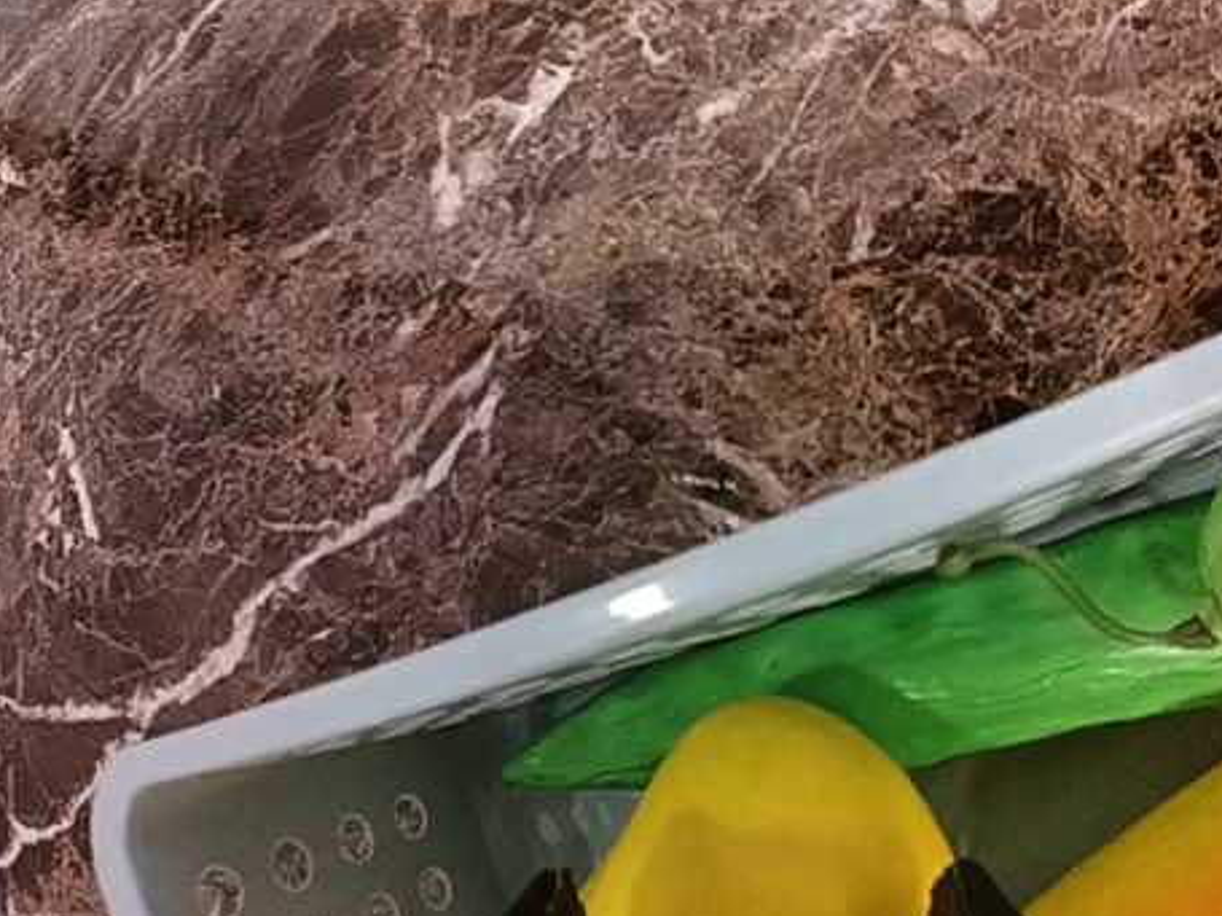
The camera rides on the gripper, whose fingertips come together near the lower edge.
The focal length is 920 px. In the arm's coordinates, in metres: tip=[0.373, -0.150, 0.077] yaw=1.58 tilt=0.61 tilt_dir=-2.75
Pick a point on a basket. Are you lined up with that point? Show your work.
Basket: pixel (310, 852)
Going straight down, the gripper lands at: (759, 907)
Offset right in the image: about -0.077 m
Offset up in the image: about -0.008 m, after correcting for the viewing angle (in raw pixels, the point is above the landing spot)
Image right, in the arm's axes = (cos(yaw), sin(yaw)) = (cos(1.58), sin(1.58)) = (-0.009, 1.000)
Image up, in the arm's axes = (-sin(yaw), cos(yaw)) = (-1.000, -0.009)
Move = offset right * image right + offset up * image up = -0.077 * (-0.009, 1.000) + (-0.008) * (-1.000, -0.009) = (0.009, -0.077) m
New position = tip + move = (0.373, -0.150) + (0.009, -0.077) = (0.382, -0.227) m
Length of the move = sqrt(0.009^2 + (-0.077)^2) = 0.078 m
Lined up (within 0.02 m)? 0.078 >= 0.02, so no
